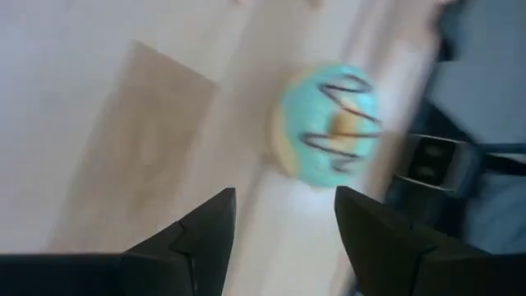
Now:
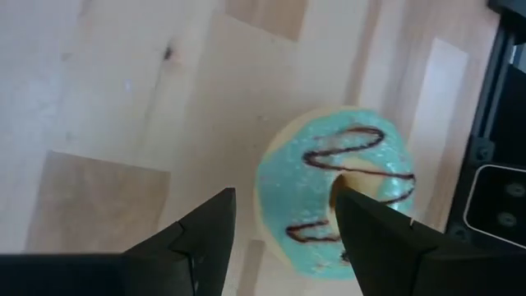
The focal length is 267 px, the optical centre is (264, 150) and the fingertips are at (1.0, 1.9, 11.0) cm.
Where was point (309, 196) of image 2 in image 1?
[319, 115]
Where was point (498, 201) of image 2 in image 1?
[421, 158]
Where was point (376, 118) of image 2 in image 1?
[363, 74]
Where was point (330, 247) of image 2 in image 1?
[327, 157]
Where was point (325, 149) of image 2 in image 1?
[334, 83]
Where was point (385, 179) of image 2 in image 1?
[362, 118]
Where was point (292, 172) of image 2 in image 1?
[312, 94]
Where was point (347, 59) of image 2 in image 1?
[344, 35]
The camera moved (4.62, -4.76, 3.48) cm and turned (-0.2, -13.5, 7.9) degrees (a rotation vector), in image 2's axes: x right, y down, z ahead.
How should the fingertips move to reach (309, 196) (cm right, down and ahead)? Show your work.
Match in image 1: (319, 115)
Lens distortion: small
Corrected for the turn = (319, 115) rotated by (0.2, 13.5, -7.9) degrees = (383, 99)
Disparity in y = 99 - 196 = -97 px
Pixels from centre = 99 - 150 = -51 px
Depth = (focal length * move down - pixels from centre * move ahead) / disparity = (267 * (-4.76) - (-51) * 3.48) / (-97) = (-1270.92 - (-177.48)) / (-97) = -1093.44 / (-97) = 11.3 cm
Right of the camera = (x - centre x) * depth / focal length = (309 - 264) * 11.3 / 267 = 1.9 cm
Down from the camera = (y - centre y) * depth / focal length = (196 - 150) * 11.3 / 267 = 1.9 cm
Offset = (right, down, depth) - fingertips = (1.9, 1.9, 11.3) - (1.0, 1.9, 11.0) = (0.9, 0.0, 0.3) cm
Between the fingers? yes
